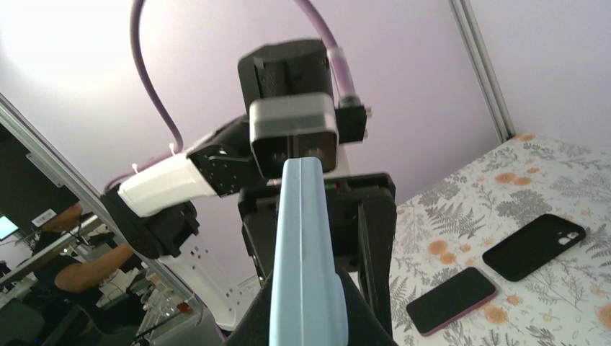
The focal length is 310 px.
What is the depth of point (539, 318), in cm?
44.3
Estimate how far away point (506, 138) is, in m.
0.860
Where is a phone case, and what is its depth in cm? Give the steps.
Position in the image: (550, 234)
Edges: (495, 270), (569, 222)
Size in the image = sqrt((569 - 495)**2 + (270 - 222)**2) = 88 px
True size ~ 15.2 cm
Depth = focal length * true size / size in the image = 310 * 15.2 / 88 = 53.5 cm
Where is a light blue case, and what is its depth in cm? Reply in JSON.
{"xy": [308, 321], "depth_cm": 5.7}
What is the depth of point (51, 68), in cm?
68.0
